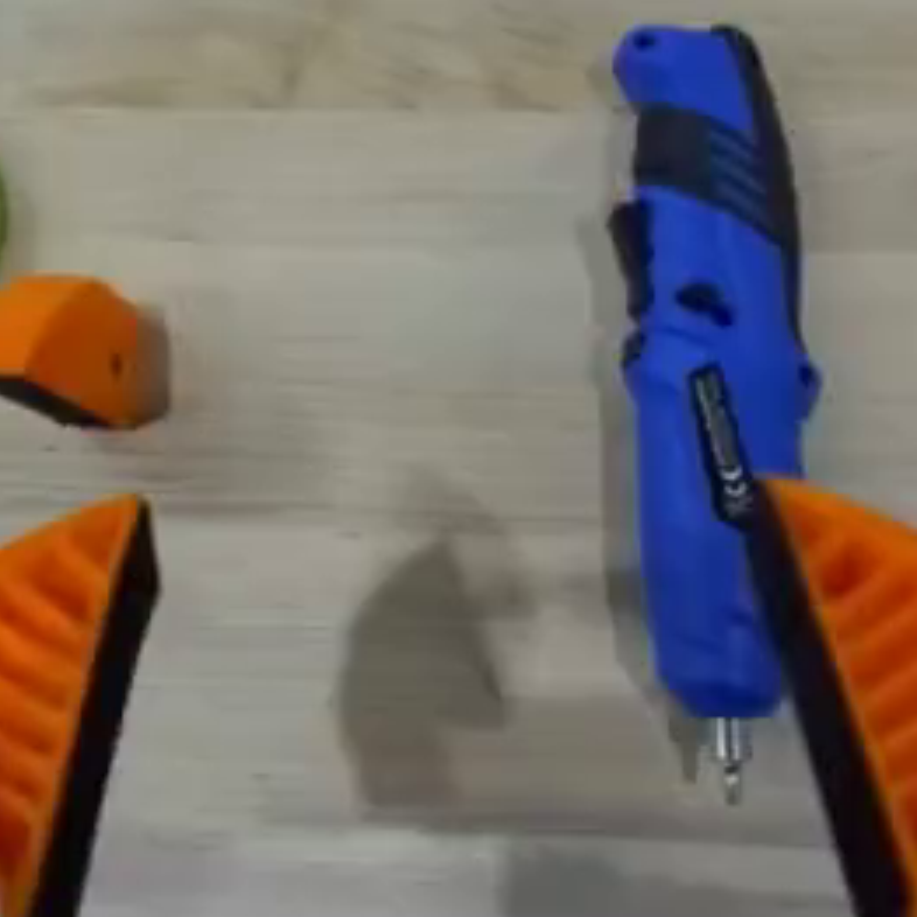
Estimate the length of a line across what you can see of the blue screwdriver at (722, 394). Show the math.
Physical span ≈ 20.1 cm
Edge pixels: (689, 29), (752, 723)
Apparent span = sqrt((752 - 689)^2 + (723 - 29)^2) = 697 px
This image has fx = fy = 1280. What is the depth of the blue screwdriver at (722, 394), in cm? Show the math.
Distance from the camera = focal length * physical span / apparent span = 1280 * 20.1 / 697 = 36.9 cm
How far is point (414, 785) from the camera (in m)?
0.39
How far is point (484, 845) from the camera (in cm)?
38.2
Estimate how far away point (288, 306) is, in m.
0.41
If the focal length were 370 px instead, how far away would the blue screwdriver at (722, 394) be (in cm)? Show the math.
Distance from the camera = focal length * physical span / apparent span = 370 * 20.1 / 697 = 10.7 cm
